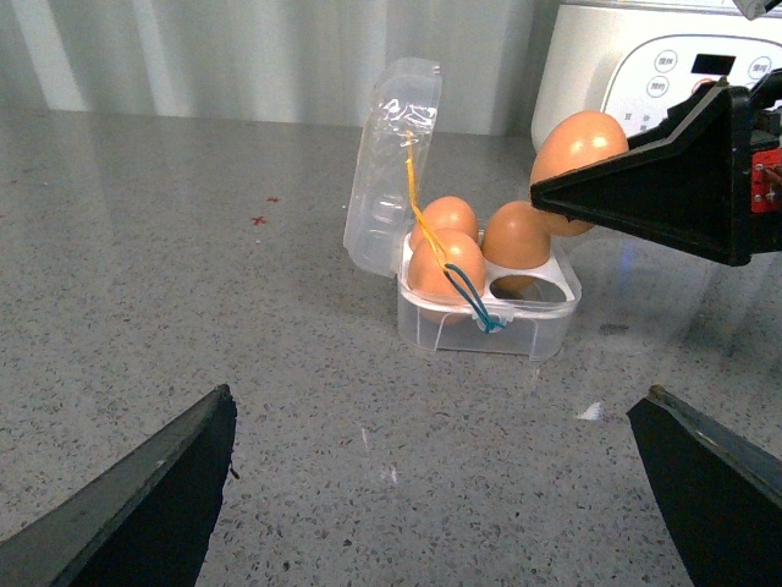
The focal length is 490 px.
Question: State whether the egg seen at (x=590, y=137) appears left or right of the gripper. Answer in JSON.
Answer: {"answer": "right"}

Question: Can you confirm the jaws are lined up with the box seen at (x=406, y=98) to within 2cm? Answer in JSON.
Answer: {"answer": false}

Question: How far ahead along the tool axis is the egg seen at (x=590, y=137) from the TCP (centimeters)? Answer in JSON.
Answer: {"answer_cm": 15.9}

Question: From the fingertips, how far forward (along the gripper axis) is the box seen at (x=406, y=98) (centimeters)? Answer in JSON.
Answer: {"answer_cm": 14.3}

